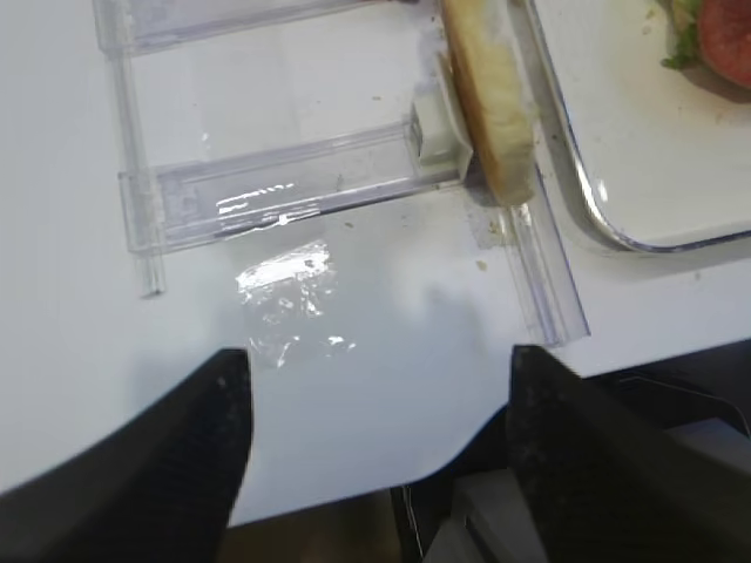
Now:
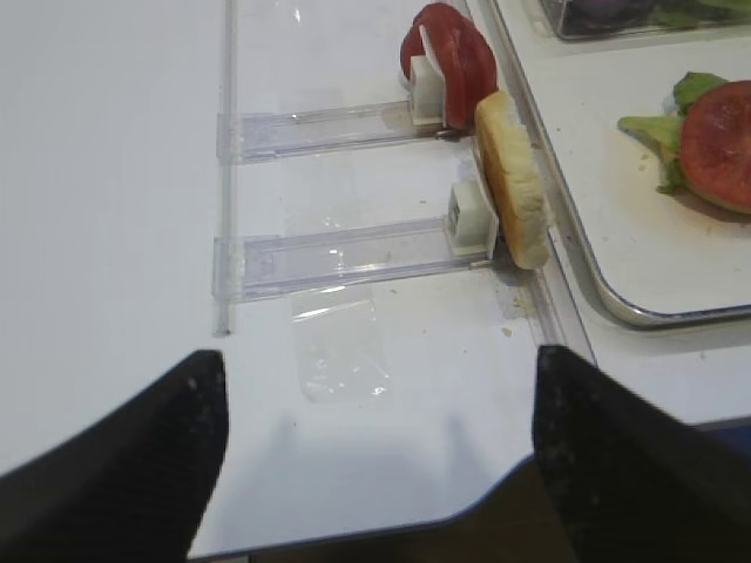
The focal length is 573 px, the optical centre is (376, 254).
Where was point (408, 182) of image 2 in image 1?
[356, 69]
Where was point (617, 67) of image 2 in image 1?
out of view
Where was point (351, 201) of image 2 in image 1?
[286, 102]
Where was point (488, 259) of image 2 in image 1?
[460, 179]
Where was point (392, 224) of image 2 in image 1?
[340, 133]
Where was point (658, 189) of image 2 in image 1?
[664, 62]
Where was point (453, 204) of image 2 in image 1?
[415, 116]
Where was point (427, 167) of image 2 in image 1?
[379, 45]
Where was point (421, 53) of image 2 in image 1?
out of view
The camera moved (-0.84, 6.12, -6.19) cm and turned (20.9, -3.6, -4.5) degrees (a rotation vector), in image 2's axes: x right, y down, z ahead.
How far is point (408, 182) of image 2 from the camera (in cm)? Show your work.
In image 1: (356, 69)
Lens distortion: small
Corrected for the turn = (356, 69) rotated by (-20.9, 3.6, 4.5) degrees = (398, 284)
Parallax in y = 284 - 182 = 102 px
Pixels from centre = 284 - 254 = 30 px
Depth = (focal length * move down - pixels from centre * move ahead) / parallax = (573 * 6.12 - 30 * (-6.19)) / 102 = (3506.76 - (-185.7)) / 102 = 3692.46 / 102 = 36.2 cm
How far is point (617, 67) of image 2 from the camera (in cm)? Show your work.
In image 1: out of view, so can't triangulate
Depth by eye ≈ 40.3 cm
